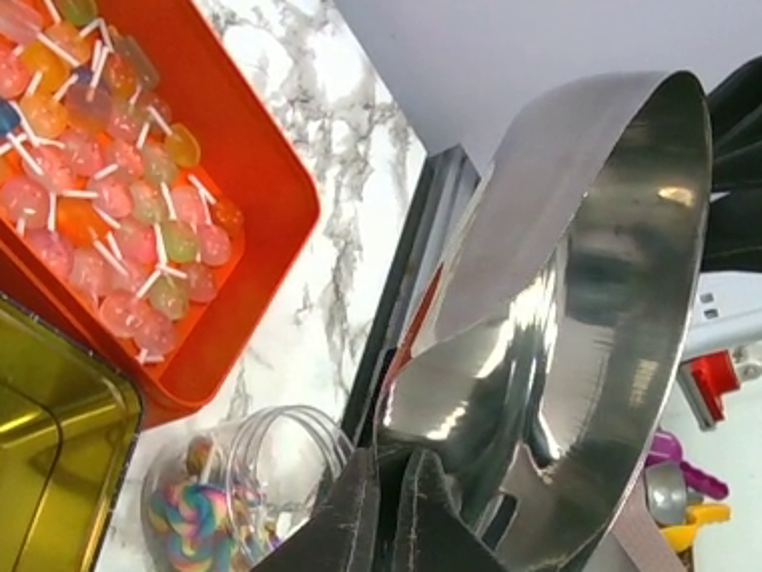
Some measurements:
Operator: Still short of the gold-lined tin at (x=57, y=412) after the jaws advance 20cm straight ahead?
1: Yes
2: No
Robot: 2
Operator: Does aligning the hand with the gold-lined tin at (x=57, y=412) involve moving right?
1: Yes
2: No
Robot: 2
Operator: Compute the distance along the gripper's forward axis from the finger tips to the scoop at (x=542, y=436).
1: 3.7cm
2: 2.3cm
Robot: 1
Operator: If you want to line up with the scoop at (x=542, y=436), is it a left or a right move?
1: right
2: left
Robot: 1
